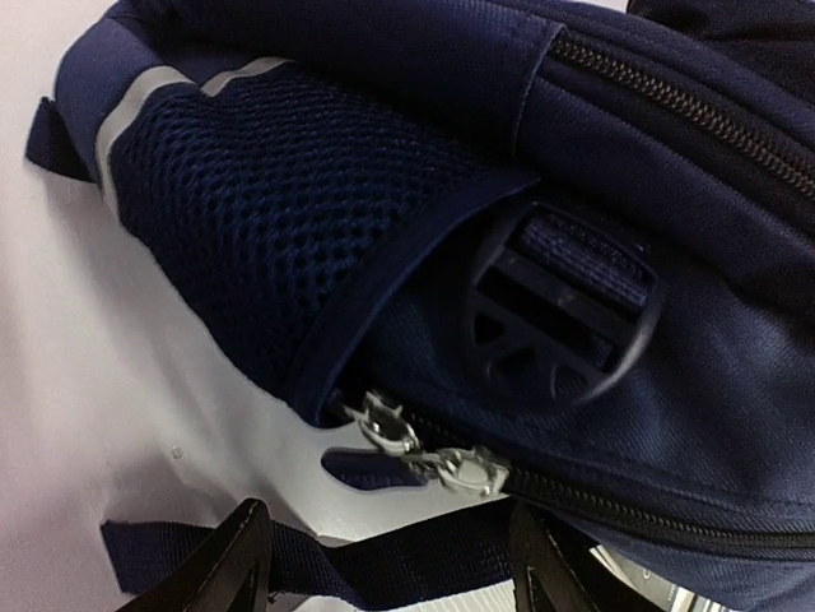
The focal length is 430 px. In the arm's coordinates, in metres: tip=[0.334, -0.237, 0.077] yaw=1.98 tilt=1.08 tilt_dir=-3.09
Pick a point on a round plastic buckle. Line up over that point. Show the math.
Round plastic buckle: at (560, 319)
Going straight down, the gripper lands at: (292, 517)
Gap right in the picture ≈ -0.001 m
Gap up in the picture ≈ 0.030 m
Picture right, in the arm's axes = (cos(yaw), sin(yaw)) = (cos(1.98), sin(1.98)) = (-0.398, 0.917)
Picture up, in the arm's axes = (-sin(yaw), cos(yaw)) = (-0.917, -0.398)
Move = gap right × picture right + gap up × picture up = -0.001 × (-0.398, 0.917) + 0.030 × (-0.917, -0.398) = (-0.027, -0.013) m
Goal = tip + move = (0.334, -0.237) + (-0.027, -0.013) = (0.307, -0.250) m
Distance to move = √((-0.027)² + (-0.013)²) = 0.030 m
Lined up before moving (within 0.02 m)? 0.030 ≥ 0.02, so no
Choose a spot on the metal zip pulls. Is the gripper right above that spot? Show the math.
Metal zip pulls: at (394, 436)
Going straight down, the gripper lands at: (292, 517)
Gap right in the picture ≈ -0.016 m (measured in the arm's xy plane; from this camera angle, the point appears right of the landing spot)
Gap up in the picture ≈ 0.014 m
Picture right, in the arm's axes = (cos(yaw), sin(yaw)) = (cos(1.98), sin(1.98)) = (-0.398, 0.917)
Picture up, in the arm's axes = (-sin(yaw), cos(yaw)) = (-0.917, -0.398)
Move = gap right × picture right + gap up × picture up = -0.016 × (-0.398, 0.917) + 0.014 × (-0.917, -0.398) = (-0.006, -0.020) m
Goal = tip + move = (0.334, -0.237) + (-0.006, -0.020) = (0.328, -0.257) m
Distance to move = √((-0.006)² + (-0.020)²) = 0.021 m
Lined up (within 0.02 m)? 0.021 ≥ 0.02, so no
